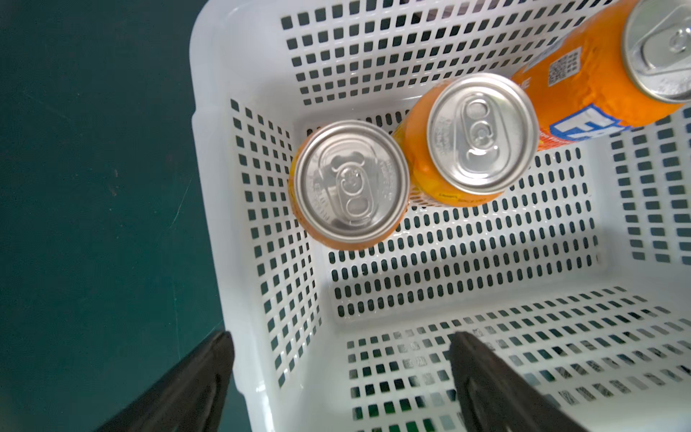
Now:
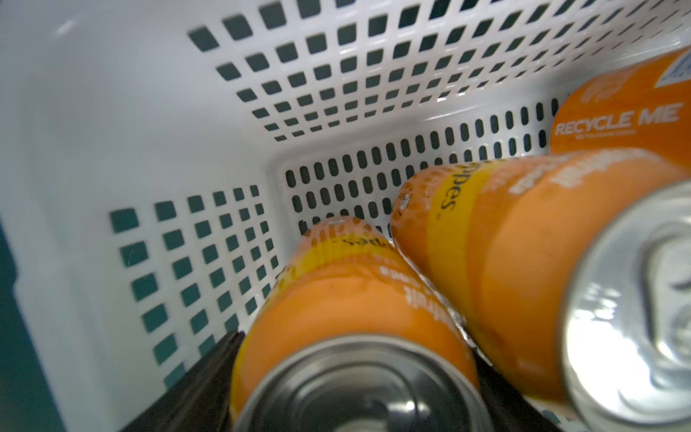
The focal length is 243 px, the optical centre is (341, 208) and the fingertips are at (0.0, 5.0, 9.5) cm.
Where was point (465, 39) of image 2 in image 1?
[418, 41]
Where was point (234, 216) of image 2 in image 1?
[277, 141]
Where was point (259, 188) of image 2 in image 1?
[290, 135]
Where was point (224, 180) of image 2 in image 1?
[274, 116]
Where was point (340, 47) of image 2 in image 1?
[350, 37]
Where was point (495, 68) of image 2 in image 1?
[441, 64]
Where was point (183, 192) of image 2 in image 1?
[256, 110]
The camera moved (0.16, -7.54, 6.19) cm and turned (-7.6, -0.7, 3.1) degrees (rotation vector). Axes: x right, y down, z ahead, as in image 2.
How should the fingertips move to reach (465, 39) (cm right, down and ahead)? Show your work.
Same point in image 1: (418, 41)
Lens distortion: small, but non-square pixels can throw off triangulation
Depth by eye: about 9.6 cm
Right of the camera: about 4.9 cm
Down from the camera: about -6.3 cm
Offset = (right, down, depth) - fingertips = (4.9, -6.3, 9.6) - (0.0, 5.0, 9.5) = (4.9, -11.3, 0.1) cm
If I closed now, would that point be between the fingertips? no
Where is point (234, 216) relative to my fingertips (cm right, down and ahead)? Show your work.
Same point in image 1: (277, 141)
Lens distortion: small
With the camera's turn undone = (277, 141) rotated by (7.6, 0.7, -3.1) degrees = (273, 109)
Disparity in y = 109 - 216 = -107 px
Pixels from centre = 109 - 208 = -99 px
Depth = (focal length * move down - pixels from centre * move ahead) / disparity = (243 * (-7.54) - (-99) * 6.19) / (-107) = (-1832.22 - (-612.81)) / (-107) = -1219.41 / (-107) = 11.4 cm
Right of the camera = (x - centre x) * depth / focal length = (234 - 341) * 11.4 / 243 = -5.0 cm
Down from the camera = (y - centre y) * depth / focal length = (216 - 208) * 11.4 / 243 = 0.4 cm
Offset = (right, down, depth) - fingertips = (-5.0, 0.4, 11.4) - (0.0, 5.0, 9.5) = (-5.0, -4.6, 1.9) cm
If I closed now, would that point be between the fingertips? no
